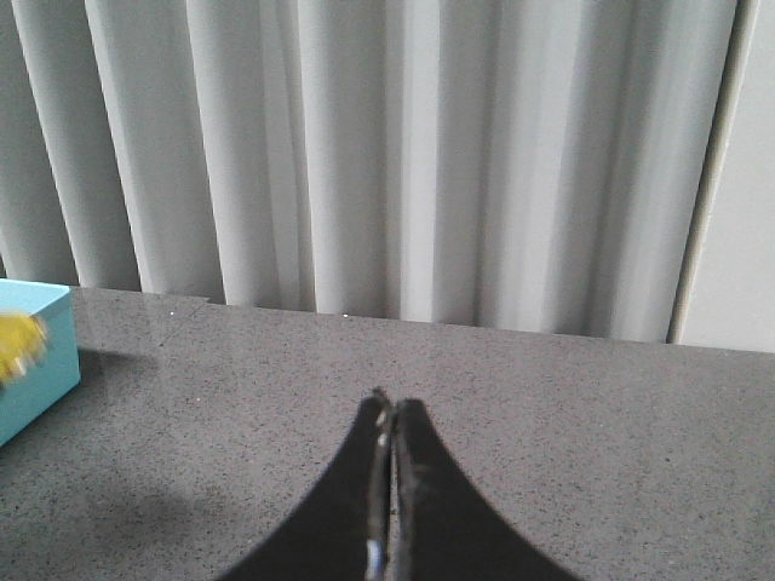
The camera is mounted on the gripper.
Operator: How far off is the yellow beetle at (x=22, y=332) from the hand's fingertips?
Options: 31 cm | 4 cm | 15 cm | 7 cm
Robot: 31 cm
